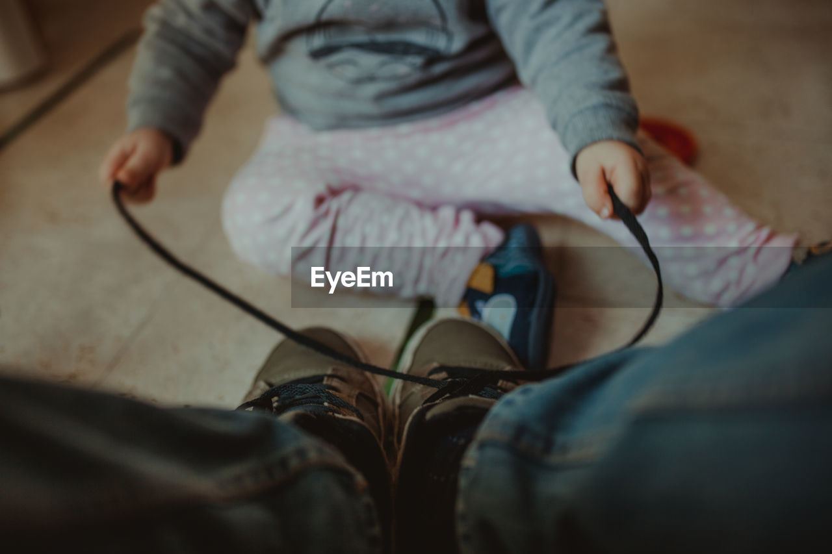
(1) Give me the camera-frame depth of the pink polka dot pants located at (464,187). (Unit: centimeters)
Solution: about 62.8 cm
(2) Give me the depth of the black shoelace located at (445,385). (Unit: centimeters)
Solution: about 46.5 cm
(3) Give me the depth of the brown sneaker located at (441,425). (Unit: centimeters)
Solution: about 41.6 cm
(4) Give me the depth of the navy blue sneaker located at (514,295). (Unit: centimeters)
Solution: about 56.8 cm
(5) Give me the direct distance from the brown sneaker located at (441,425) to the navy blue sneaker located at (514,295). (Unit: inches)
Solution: about 7.2 in
